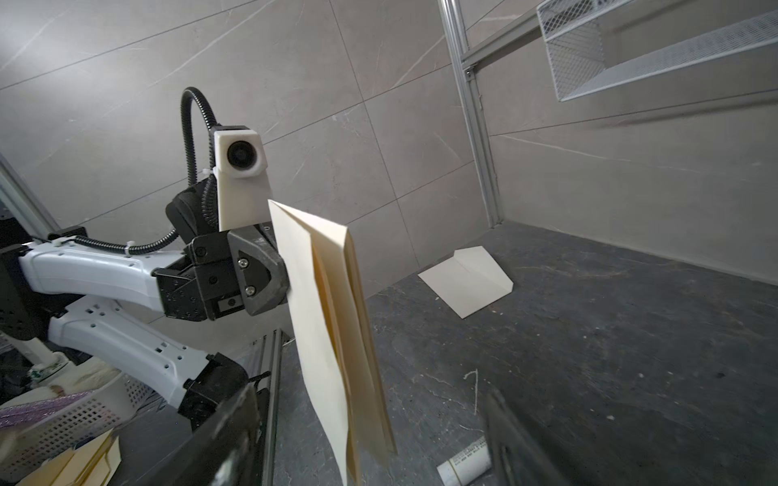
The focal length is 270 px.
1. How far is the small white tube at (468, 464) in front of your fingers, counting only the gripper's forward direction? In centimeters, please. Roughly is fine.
10 centimeters
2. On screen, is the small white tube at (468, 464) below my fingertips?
yes
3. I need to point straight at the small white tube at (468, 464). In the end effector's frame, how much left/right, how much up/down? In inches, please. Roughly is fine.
4 inches right; 10 inches down
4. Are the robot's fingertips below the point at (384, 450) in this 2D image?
no
